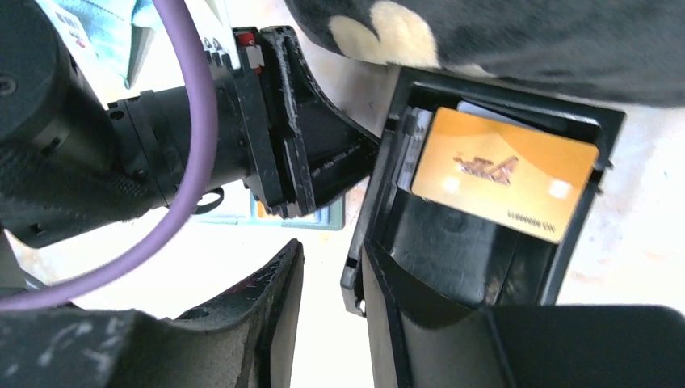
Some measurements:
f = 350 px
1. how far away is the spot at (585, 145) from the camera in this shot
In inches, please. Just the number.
7.1
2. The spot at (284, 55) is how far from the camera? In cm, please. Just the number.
16.1
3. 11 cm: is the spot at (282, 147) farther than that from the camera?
yes
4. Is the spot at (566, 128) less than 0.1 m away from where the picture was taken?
no
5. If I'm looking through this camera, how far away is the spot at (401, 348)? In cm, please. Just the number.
7.0
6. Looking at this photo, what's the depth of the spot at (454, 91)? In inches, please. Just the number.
7.8
